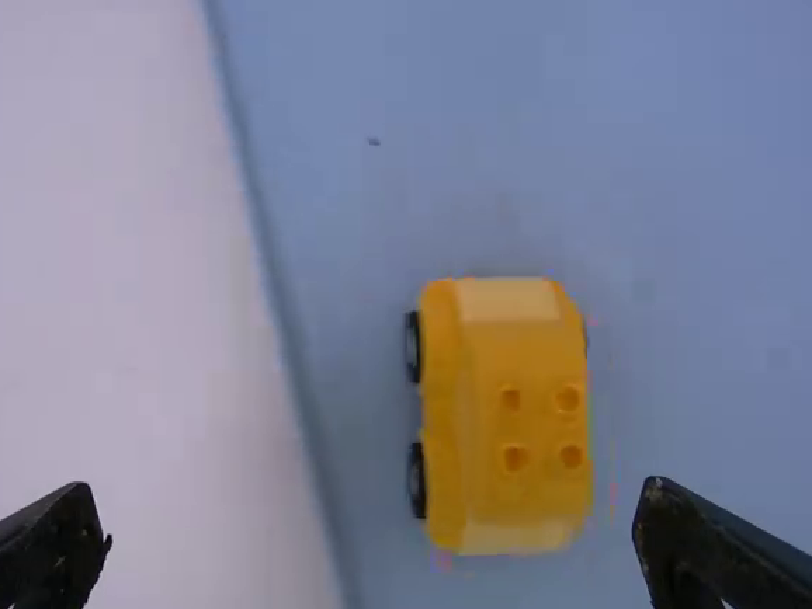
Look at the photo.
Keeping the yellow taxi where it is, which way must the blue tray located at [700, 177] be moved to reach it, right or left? left
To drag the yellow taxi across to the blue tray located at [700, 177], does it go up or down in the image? up
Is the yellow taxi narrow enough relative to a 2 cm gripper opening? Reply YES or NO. NO.
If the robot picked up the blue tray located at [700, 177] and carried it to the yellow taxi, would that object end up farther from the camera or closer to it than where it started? closer
